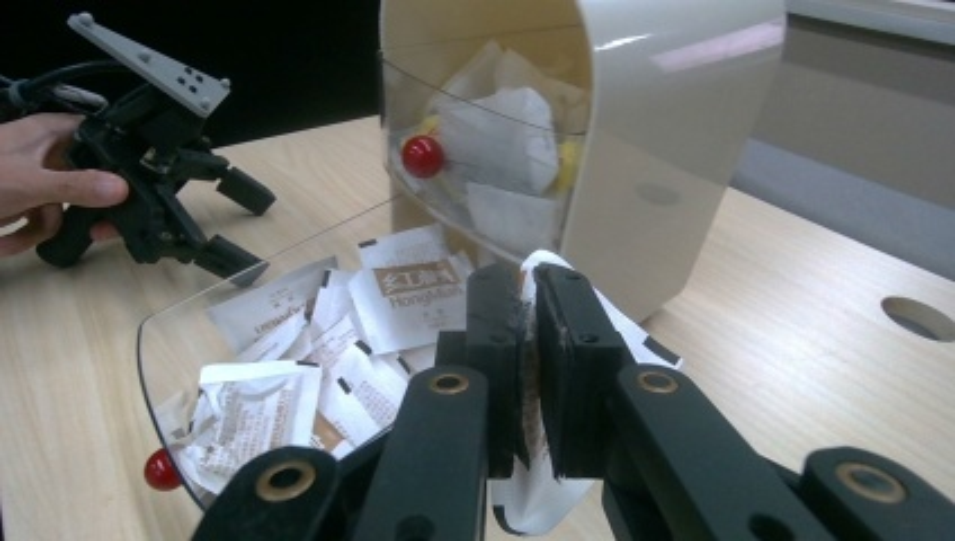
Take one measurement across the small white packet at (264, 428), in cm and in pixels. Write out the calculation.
Real span ≈ 4.7 cm
Edge pixels: (194, 418), (312, 435)
Span in pixels = √((312 - 194)² + (435 - 418)²) = 119 px
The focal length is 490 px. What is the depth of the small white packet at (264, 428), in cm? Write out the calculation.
Depth = focal length · real span / span in pixels = 490 · 4.7 / 119 = 19.4 cm
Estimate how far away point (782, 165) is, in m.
1.404
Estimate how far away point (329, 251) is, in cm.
26.0
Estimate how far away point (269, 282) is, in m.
0.247
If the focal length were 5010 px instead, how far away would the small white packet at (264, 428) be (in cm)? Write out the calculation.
Depth = focal length · real span / span in pixels = 5010 · 4.7 / 119 = 197.9 cm
